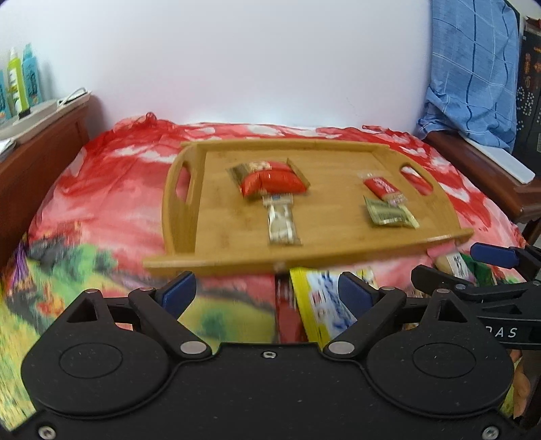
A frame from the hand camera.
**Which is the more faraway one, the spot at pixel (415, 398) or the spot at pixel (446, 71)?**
Between the spot at pixel (415, 398) and the spot at pixel (446, 71), the one lying at greater depth is the spot at pixel (446, 71).

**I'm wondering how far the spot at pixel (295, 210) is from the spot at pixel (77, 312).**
The vector from the spot at pixel (77, 312) to the spot at pixel (295, 210) has a length of 24.5 cm.

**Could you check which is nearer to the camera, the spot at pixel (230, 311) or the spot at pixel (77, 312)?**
Between the spot at pixel (230, 311) and the spot at pixel (77, 312), the one that comes first in depth is the spot at pixel (77, 312).

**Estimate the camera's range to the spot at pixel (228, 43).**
In camera coordinates, the spot at pixel (228, 43) has a depth of 49.8 cm.

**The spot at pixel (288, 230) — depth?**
The distance from the camera to the spot at pixel (288, 230) is 24.4 cm.

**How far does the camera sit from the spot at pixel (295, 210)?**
From where the picture was taken, the spot at pixel (295, 210) is about 28.8 cm away.

